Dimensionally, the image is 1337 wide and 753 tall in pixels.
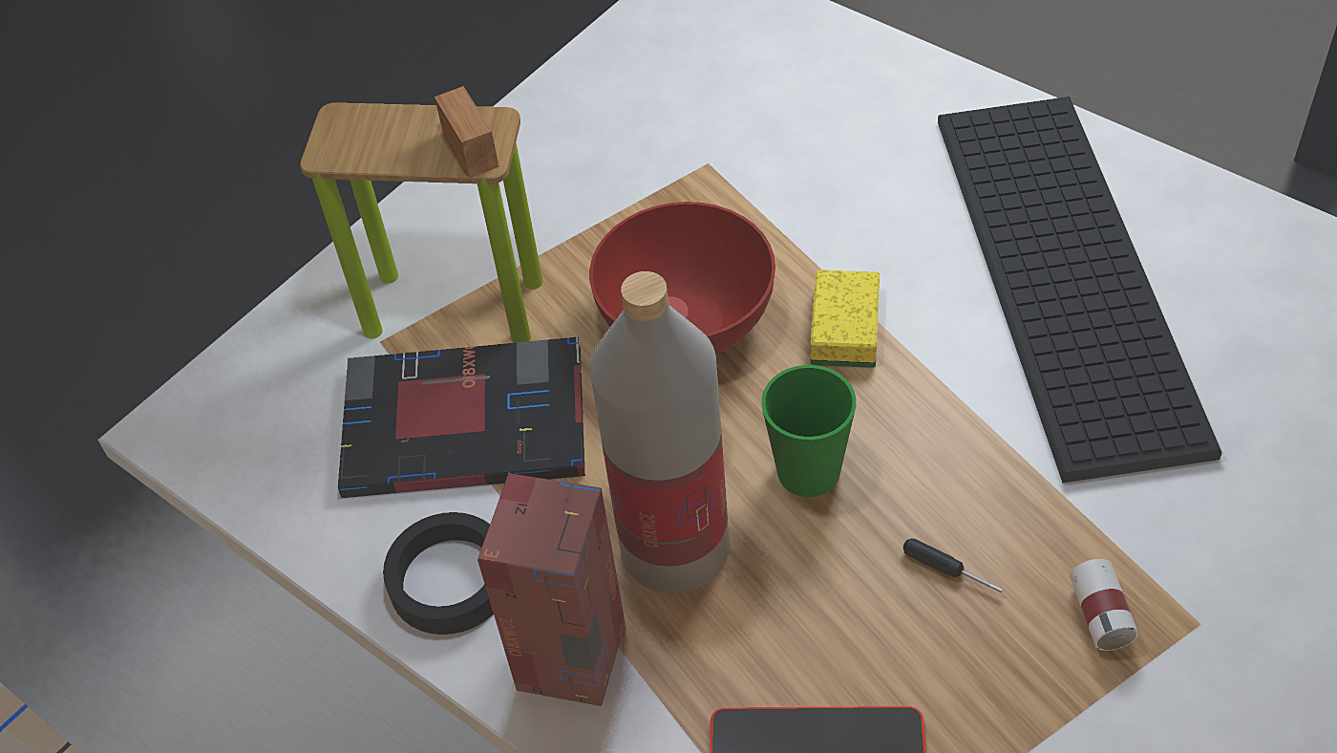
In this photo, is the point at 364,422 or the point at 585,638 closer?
the point at 585,638

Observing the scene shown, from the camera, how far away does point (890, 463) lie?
4.408ft

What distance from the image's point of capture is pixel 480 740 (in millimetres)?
1939

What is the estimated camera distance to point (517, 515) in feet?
3.644

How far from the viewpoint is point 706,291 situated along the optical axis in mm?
1469

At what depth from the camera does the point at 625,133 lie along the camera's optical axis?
161.4 centimetres

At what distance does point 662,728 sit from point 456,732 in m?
0.796

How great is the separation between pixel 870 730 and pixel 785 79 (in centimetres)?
72.3

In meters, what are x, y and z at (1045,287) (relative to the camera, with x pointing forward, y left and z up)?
(1.430, -0.331, 0.078)

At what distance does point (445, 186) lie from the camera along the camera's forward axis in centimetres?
158.4

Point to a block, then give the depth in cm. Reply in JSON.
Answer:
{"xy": [467, 132], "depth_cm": 126.7}

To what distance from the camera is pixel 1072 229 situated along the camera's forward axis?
147.0cm

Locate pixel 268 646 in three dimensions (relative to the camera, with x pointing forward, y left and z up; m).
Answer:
(2.039, 0.500, -0.338)

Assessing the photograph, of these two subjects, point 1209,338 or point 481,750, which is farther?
point 481,750

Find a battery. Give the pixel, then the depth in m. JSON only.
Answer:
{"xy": [1103, 605], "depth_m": 1.212}

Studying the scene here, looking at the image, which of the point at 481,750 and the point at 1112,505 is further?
the point at 481,750

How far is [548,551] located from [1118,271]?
624mm

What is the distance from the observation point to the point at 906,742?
118.0 cm

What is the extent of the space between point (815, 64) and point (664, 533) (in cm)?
64.0
